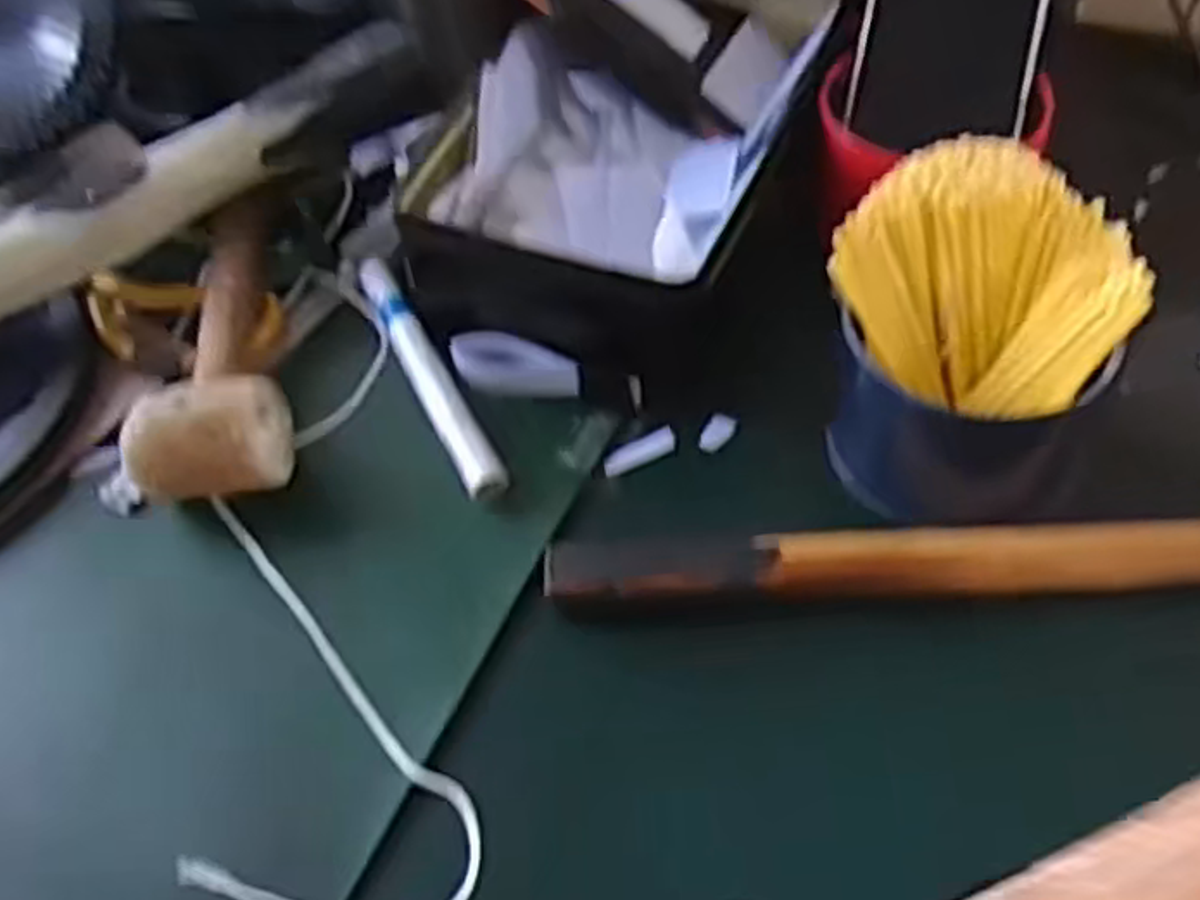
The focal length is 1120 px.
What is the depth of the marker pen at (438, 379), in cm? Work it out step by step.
Opposite edges: (366, 258), (494, 495)
Actual span across the view ≈ 11.6 cm
Span in pixels = sqrt((494 - 366)^2 + (495 - 258)^2) = 269 px
Distance from the camera = focal length * actual span / span in pixels = 1120 * 11.6 / 269 = 48.3 cm
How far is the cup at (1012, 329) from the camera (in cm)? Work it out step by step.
Opposite edges: (990, 135), (990, 520)
Actual span across the view ≈ 14.3 cm
Span in pixels = 520 - 135 = 385 px
Distance from the camera = focal length * actual span / span in pixels = 1120 * 14.3 / 385 = 41.6 cm
